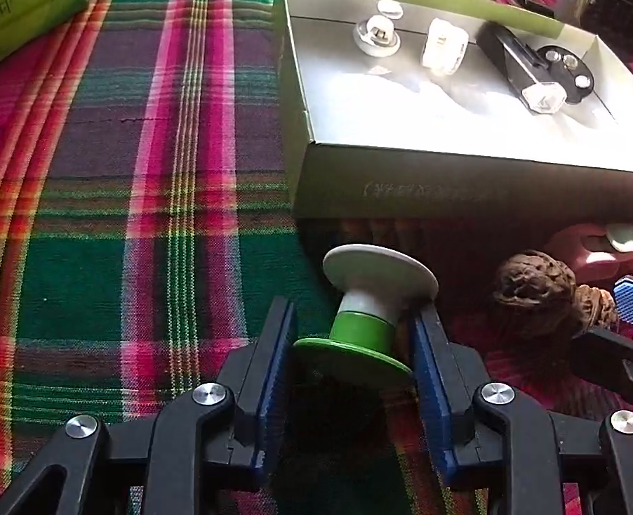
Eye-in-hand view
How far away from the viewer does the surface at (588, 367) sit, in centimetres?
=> 12.0 centimetres
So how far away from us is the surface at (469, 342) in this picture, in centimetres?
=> 14.0 centimetres
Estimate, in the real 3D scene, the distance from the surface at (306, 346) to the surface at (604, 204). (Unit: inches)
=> 6.4 inches
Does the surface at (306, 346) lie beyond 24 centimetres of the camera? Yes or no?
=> no
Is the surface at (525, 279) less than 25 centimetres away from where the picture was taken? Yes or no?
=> yes
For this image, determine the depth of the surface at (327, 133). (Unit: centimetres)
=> 17.6 centimetres
